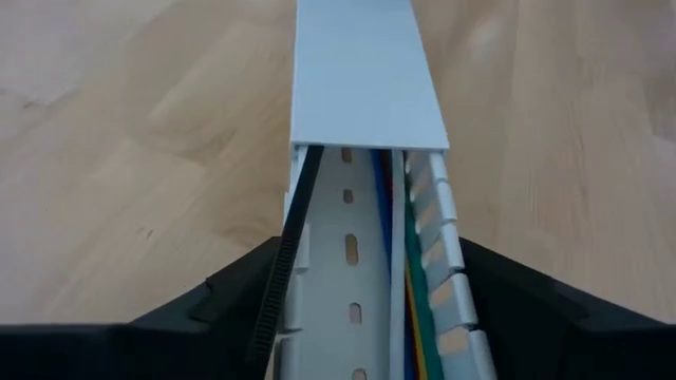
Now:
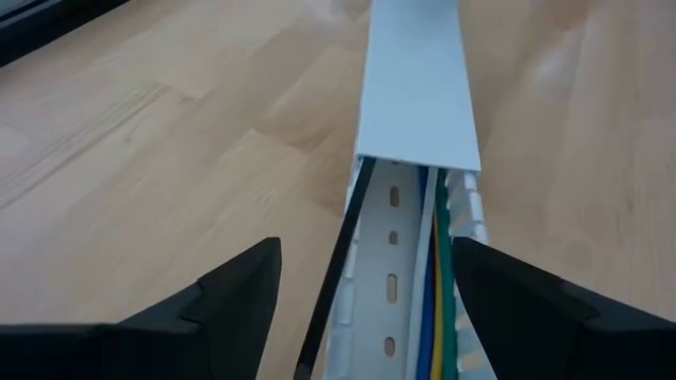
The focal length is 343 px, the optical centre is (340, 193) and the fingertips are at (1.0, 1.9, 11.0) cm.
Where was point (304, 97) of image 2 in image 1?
[199, 92]
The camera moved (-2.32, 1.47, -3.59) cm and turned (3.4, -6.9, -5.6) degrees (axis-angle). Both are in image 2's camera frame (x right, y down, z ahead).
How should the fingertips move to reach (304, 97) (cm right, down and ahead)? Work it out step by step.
Match in image 1: (199, 92)
Lens distortion: small
Corrected for the turn = (199, 92) rotated by (-3.4, 6.9, 5.6) degrees = (256, 107)
Shift in x = 256 - 304 = -48 px
Pixels from centre = 256 - 340 = -84 px
Depth = (focal length · move right - pixels from centre · move ahead) / shift = (343 · (-2.32) - (-84) · (-3.59)) / (-48) = (-795.76 - 301.56) / (-48) = -1097.32 / (-48) = 22.9 cm
Right of the camera = (x - centre x) · depth / focal length = (304 - 340) · 22.9 / 343 = -2.4 cm
Down from the camera = (y - centre y) · depth / focal length = (97 - 193) · 22.9 / 343 = -6.4 cm
Offset = (right, down, depth) - fingertips = (-2.4, -6.4, 22.9) - (1.0, 1.9, 11.0) = (-3.4, -8.3, 11.9) cm
Between the fingers? no
